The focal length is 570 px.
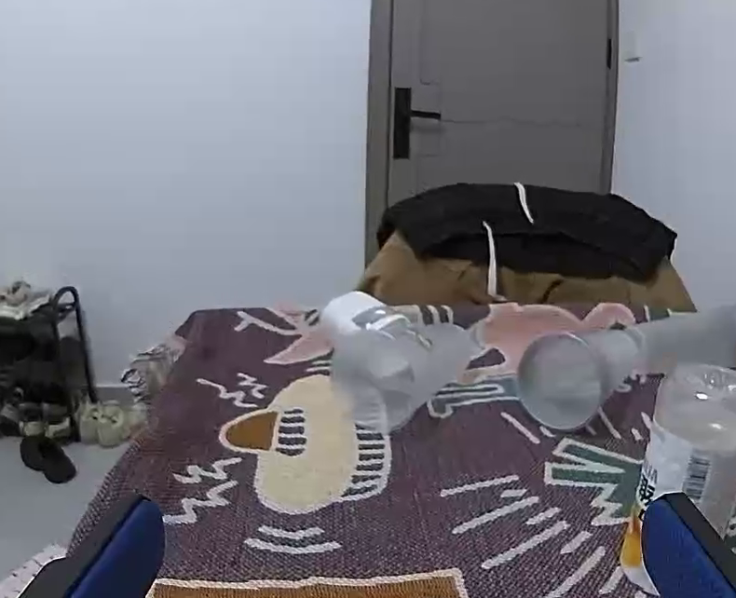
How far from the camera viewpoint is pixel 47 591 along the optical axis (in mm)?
72

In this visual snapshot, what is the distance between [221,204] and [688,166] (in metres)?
1.451

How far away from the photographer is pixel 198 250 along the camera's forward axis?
1.851 m

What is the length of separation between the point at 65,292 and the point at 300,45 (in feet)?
3.679

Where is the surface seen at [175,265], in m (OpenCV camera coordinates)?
(-0.647, -0.118, 1.854)

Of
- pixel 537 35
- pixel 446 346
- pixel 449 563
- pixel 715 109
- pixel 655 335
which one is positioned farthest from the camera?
pixel 537 35

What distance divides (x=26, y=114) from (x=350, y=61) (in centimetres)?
111.8

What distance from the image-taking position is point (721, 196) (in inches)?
51.40

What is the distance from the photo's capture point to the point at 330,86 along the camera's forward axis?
5.737ft

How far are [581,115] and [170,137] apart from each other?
139.8cm

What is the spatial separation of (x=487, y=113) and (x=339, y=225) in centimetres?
62.4

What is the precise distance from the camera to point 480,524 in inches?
13.75

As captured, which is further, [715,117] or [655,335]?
[715,117]

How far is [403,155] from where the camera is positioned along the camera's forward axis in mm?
1833

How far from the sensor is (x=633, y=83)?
1.706 meters

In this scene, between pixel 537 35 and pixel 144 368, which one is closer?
pixel 144 368

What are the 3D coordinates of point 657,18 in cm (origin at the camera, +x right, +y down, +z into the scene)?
(90.6, -91.4, 150.7)

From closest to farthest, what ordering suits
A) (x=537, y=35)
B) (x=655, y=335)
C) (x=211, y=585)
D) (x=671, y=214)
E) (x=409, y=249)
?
(x=211, y=585) → (x=655, y=335) → (x=409, y=249) → (x=671, y=214) → (x=537, y=35)

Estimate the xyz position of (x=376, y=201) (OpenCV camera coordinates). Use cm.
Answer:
(2.8, -31.9, 186.6)

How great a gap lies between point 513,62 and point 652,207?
665 mm

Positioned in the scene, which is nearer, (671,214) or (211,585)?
(211,585)

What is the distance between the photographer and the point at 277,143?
1.784 m

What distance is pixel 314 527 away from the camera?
0.347 m
